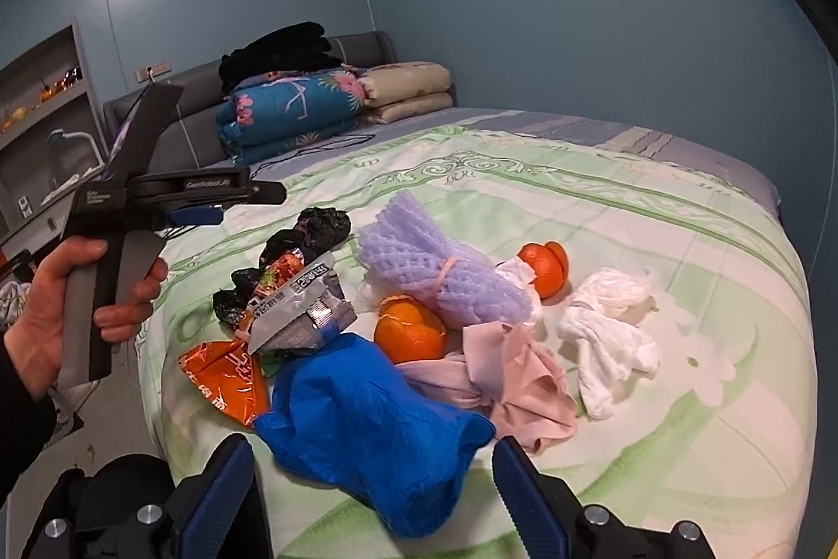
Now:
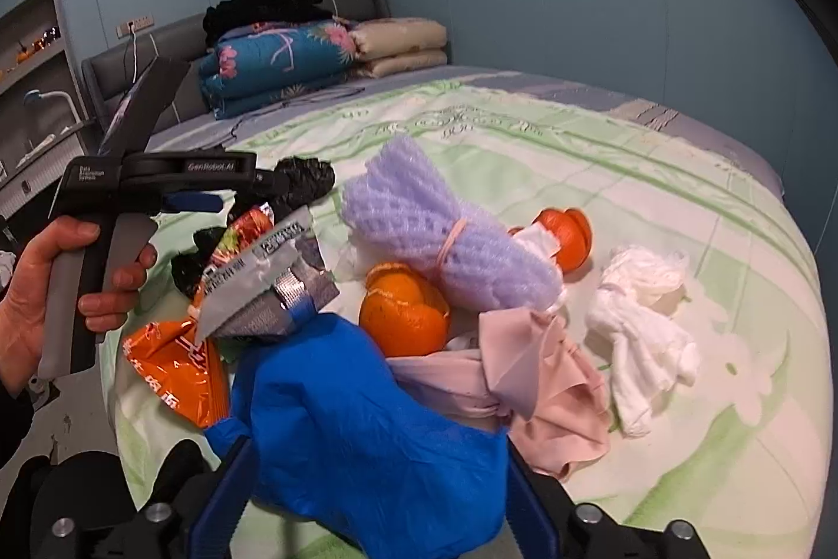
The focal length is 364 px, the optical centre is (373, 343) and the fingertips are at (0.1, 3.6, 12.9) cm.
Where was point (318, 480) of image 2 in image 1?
[341, 453]
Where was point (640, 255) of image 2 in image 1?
[608, 275]
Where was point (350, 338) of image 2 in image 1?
[366, 350]
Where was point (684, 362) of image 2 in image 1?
[643, 358]
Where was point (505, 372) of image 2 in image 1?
[481, 368]
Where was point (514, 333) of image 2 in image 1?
[489, 340]
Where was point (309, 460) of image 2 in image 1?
[334, 438]
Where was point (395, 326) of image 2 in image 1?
[401, 341]
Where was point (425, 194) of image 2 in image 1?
[423, 239]
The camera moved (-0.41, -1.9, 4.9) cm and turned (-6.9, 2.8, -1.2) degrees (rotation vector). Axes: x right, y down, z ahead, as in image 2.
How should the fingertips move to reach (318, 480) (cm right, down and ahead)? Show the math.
In image 1: (341, 453)
Lens distortion: small
Without the rotation = (341, 453) rotated by (6.9, -2.8, 1.2) degrees = (322, 406)
Parallax in y = 406 - 480 = -74 px
Pixels from centre = 406 - 343 = 63 px
Depth = (focal length · move down - pixels from centre · move ahead) / parallax = (364 · (-1.9) - 63 · 4.9) / (-74) = (-691.6 - 308.7) / (-74) = -1000.3 / (-74) = 13.5 cm
Right of the camera ≈ -2.2 cm
Down from the camera ≈ 5.4 cm
From the fingertips = (right, down, depth) - fingertips = (-2.2, 5.4, 13.5) - (0.1, 3.6, 12.9) = (-2.3, 1.8, 0.6) cm
Would the fingertips close on that exact spot? no
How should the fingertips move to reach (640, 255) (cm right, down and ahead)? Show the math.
In image 1: (608, 275)
Lens distortion: too large to triangulate
Estimated depth ≈ 18.0 cm
Right of the camera ≈ 17.0 cm
Down from the camera ≈ -5.6 cm
From the fingertips = (right, down, depth) - fingertips = (17.0, -5.6, 18.0) - (0.1, 3.6, 12.9) = (16.9, -9.2, 5.1) cm
Would the fingertips close on that exact spot? no
